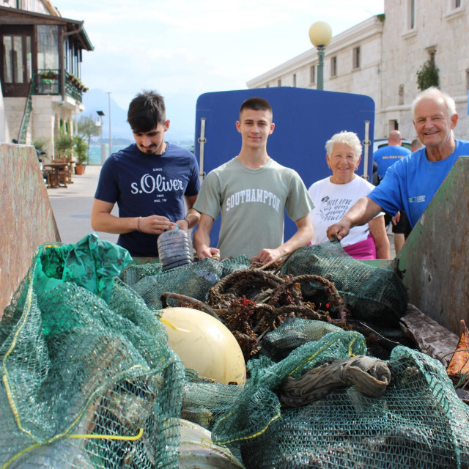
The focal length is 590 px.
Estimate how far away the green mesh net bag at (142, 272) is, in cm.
351.4
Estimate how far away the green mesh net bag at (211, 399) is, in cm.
205.1
